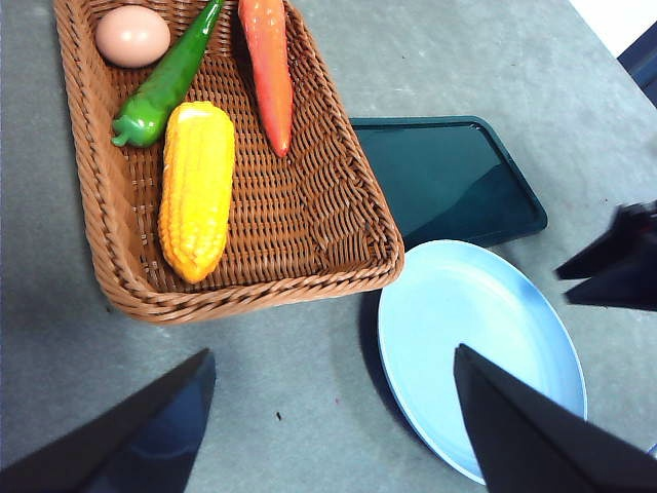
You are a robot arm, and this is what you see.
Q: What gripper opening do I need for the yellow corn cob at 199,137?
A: Around 0.042 metres.
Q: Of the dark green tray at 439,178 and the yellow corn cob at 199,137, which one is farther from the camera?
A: The dark green tray.
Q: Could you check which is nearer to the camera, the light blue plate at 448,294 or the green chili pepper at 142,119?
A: The green chili pepper.
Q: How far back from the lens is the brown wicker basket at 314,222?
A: Around 0.376 metres.
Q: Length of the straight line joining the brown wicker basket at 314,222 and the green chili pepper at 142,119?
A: Around 0.144 metres.
